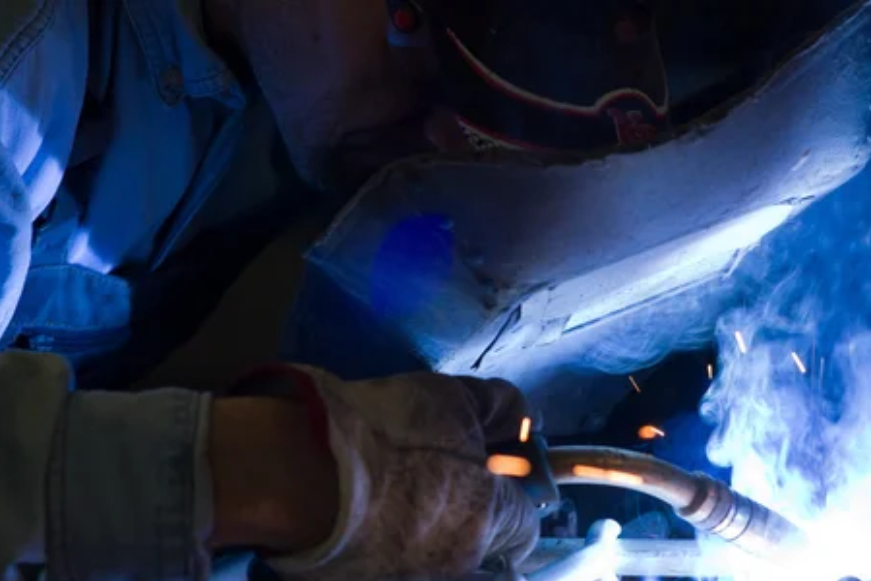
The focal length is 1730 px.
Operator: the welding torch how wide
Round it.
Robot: approximately 2cm
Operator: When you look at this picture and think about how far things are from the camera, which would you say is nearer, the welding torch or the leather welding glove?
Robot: the leather welding glove
